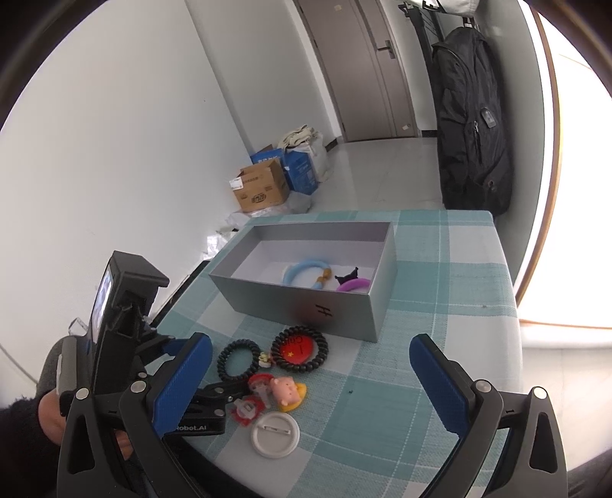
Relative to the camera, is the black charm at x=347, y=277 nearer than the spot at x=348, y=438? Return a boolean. false
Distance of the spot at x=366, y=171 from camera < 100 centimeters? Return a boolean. false
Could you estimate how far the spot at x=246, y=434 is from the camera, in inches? 6.2 inches
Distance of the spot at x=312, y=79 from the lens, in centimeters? 185.0 centimeters
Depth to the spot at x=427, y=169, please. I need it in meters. 1.375 meters
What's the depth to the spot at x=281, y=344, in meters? 0.213 meters
